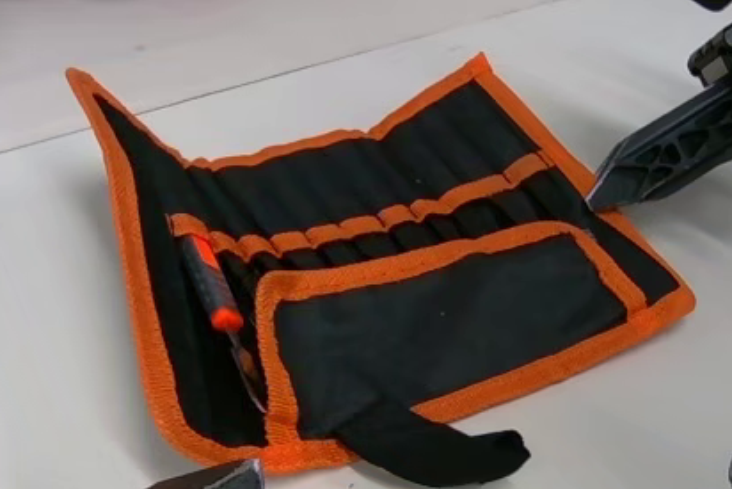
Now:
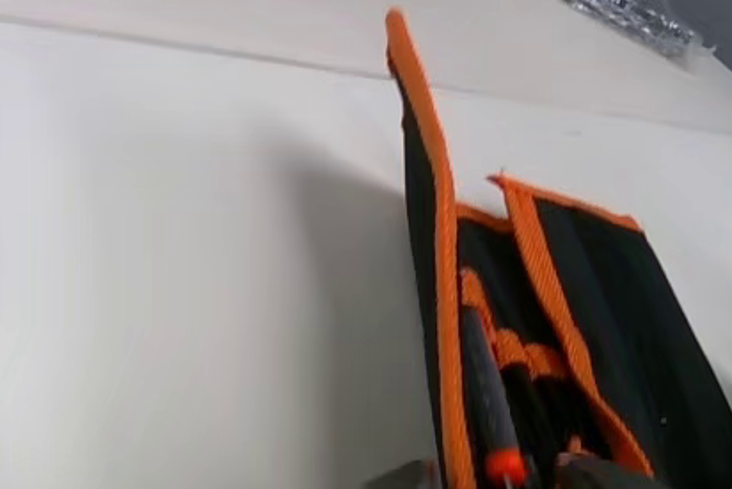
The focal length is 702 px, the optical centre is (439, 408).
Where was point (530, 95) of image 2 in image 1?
[410, 30]
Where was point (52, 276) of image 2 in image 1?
[105, 267]
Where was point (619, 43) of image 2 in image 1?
out of view
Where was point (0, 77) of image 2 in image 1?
[44, 174]
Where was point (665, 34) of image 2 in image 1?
out of view
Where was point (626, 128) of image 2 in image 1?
[504, 21]
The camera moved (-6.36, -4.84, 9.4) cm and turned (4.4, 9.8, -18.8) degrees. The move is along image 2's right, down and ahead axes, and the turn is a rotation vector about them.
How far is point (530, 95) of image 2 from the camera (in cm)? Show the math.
In image 1: (410, 30)
Lens distortion: small
Without the rotation = (410, 30) rotated by (-4.4, -9.8, 18.8) degrees = (406, 85)
Parallax in x = 406 - 530 = -124 px
Pixels from centre = 406 - 439 = -33 px
Depth = (focal length × move right - pixels from centre × move ahead) / parallax = (702 × (-6.36) - (-33) × 9.4) / (-124) = (-4464.72 - (-310.2)) / (-124) = -4154.52 / (-124) = 33.5 cm
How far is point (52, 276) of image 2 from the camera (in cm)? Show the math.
In image 1: (105, 267)
Lens distortion: small
Without the rotation = (105, 267) rotated by (-4.4, -9.8, 18.8) degrees = (16, 183)
Parallax in y = 183 - 276 = -93 px
Pixels from centre = 183 - 408 = -225 px
Depth = (focal length × move down - pixels from centre × move ahead) / parallax = (702 × (-4.84) - (-225) × 9.4) / (-93) = (-3397.68 - (-2115)) / (-93) = -1282.68 / (-93) = 13.8 cm
